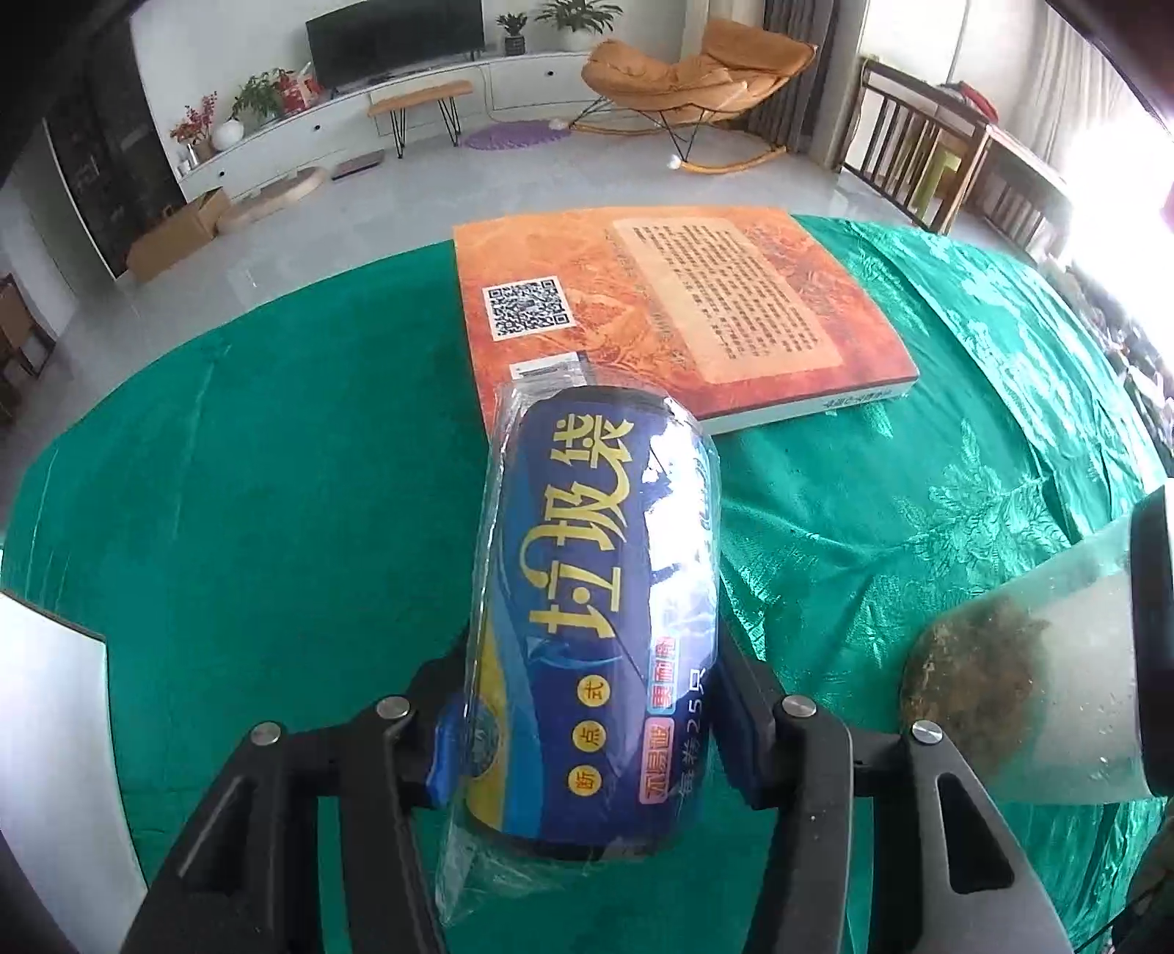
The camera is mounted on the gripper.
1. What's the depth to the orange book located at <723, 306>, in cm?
17.8 cm
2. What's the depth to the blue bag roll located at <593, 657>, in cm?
8.1 cm
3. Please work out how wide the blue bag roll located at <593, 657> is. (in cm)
5.0 cm
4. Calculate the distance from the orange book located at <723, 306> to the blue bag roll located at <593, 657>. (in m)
0.160 m
